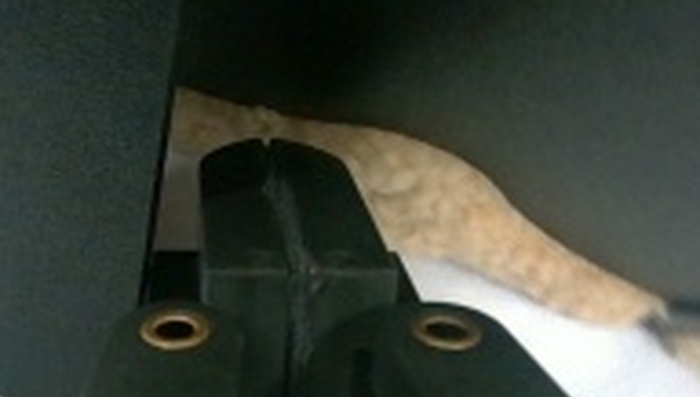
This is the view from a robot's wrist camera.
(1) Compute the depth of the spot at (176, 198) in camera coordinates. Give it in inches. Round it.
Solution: Around 6 in
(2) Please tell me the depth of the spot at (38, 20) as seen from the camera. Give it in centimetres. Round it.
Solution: Around 11 cm
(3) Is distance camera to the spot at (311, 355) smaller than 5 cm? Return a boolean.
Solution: False
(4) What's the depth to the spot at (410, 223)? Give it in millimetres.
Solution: Around 160 mm
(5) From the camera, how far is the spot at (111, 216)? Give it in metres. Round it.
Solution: Around 0.10 m
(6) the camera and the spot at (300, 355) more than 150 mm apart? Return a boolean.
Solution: False
